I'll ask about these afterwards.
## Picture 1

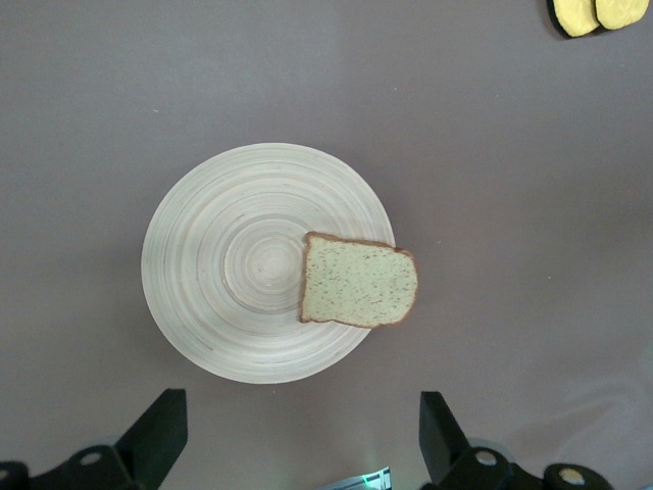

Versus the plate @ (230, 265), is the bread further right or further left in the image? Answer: right
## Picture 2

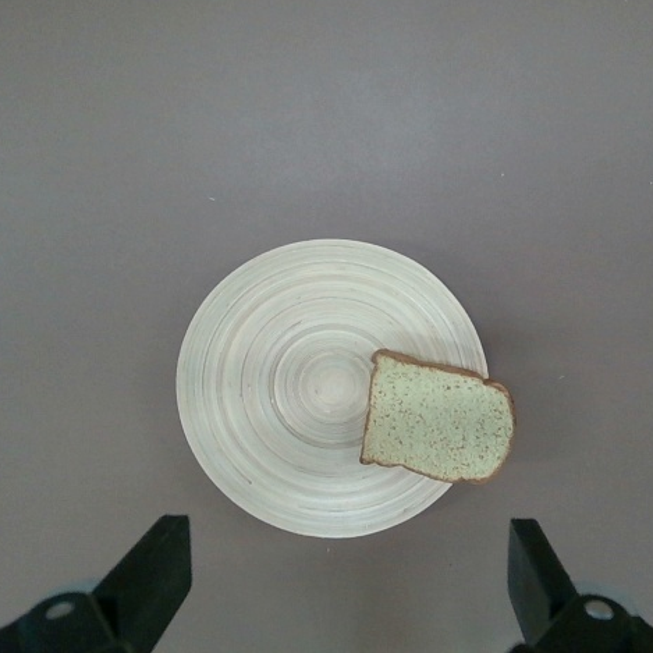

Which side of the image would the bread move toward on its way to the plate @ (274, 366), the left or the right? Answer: left
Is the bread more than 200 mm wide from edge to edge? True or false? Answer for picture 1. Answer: false
